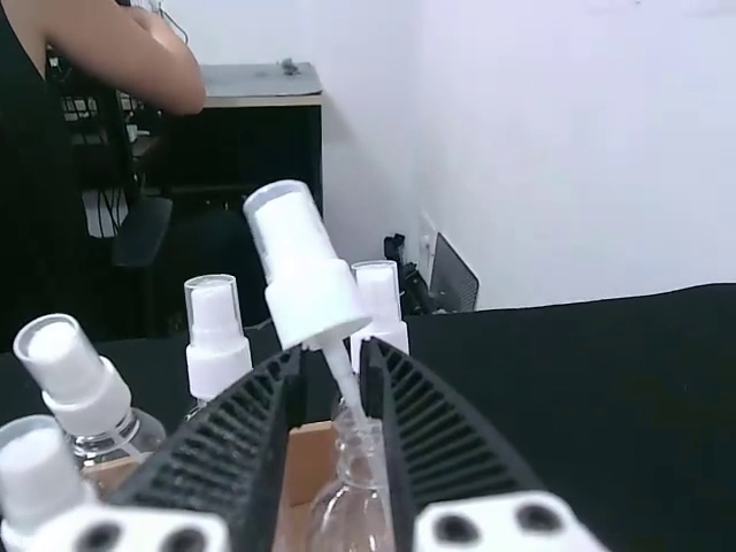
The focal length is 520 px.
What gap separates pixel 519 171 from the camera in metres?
0.88

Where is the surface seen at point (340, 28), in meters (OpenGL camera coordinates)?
(-0.056, 0.656, -1.417)

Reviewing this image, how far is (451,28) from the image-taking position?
1.08m

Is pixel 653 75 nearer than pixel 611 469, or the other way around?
pixel 611 469

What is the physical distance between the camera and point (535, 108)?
2.656 ft

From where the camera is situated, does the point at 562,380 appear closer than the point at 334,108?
Yes

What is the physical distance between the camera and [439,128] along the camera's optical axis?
47.97 inches

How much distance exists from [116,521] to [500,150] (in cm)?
94.0

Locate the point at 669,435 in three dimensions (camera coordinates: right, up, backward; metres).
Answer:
(0.172, -0.092, -0.292)

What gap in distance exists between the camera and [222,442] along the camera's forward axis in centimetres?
9.3

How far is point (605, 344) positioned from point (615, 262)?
0.36 meters

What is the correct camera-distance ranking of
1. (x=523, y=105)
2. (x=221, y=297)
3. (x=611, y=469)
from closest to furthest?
1. (x=221, y=297)
2. (x=611, y=469)
3. (x=523, y=105)

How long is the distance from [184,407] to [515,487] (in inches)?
10.49

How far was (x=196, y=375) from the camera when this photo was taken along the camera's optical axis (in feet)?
0.65

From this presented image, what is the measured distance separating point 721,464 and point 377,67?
4.497 feet

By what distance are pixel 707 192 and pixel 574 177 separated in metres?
0.23

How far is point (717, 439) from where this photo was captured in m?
0.29

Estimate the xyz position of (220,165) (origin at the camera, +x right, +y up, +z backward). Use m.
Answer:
(-0.391, 0.293, -1.446)

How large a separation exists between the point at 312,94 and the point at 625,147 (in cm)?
90.0

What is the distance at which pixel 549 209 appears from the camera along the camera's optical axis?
804 millimetres

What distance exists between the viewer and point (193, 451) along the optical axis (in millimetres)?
91

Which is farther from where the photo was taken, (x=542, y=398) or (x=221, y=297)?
(x=542, y=398)

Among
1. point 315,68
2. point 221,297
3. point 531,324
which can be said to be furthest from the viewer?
point 315,68
